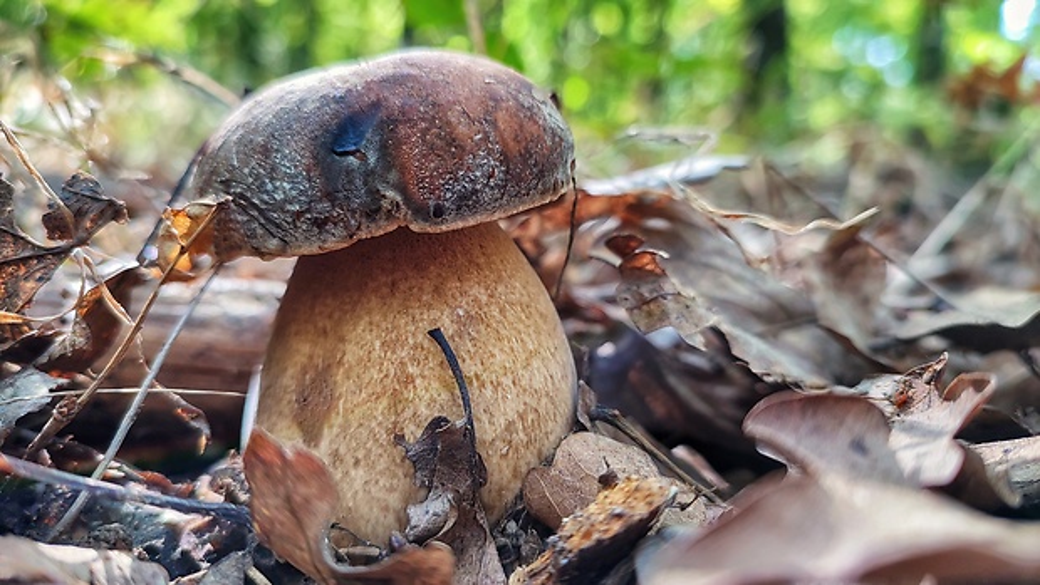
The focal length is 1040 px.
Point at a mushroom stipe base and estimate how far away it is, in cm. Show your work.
Position in the image: (405, 376)
Edge pixels: (260, 399), (562, 332)
Size in pixels = √((562 - 260)² + (399 - 332)²) = 309 px
Physical size ≈ 7.2 cm
Distance = focal length · physical size / size in pixels = 1040 · 7.2 / 309 = 24.2 cm
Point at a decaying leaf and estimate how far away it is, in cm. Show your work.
Position in the image: (883, 440)
Edge pixels: (745, 419), (1007, 476)
Size in pixels = √((1007 - 745)² + (476 - 419)²) = 268 px
Physical size ≈ 4.4 cm
Distance = focal length · physical size / size in pixels = 1040 · 4.4 / 268 = 17.1 cm
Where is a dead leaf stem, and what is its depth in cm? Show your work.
Position in the image: (135, 406)
Edge pixels: (51, 537), (218, 265)
Size in pixels = √((218 - 51)² + (537 - 265)²) = 319 px
Physical size ≈ 6.9 cm
Distance = focal length · physical size / size in pixels = 1040 · 6.9 / 319 = 22.5 cm
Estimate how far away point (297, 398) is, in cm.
24.2
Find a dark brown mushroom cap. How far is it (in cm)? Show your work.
Position in the image: (383, 155)
Edge pixels: (192, 188), (564, 124)
Size in pixels = √((564 - 192)² + (188 - 124)²) = 377 px
Physical size ≈ 8.0 cm
Distance = focal length · physical size / size in pixels = 1040 · 8.0 / 377 = 22.1 cm
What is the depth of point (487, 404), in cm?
23.7
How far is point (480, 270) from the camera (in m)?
0.251
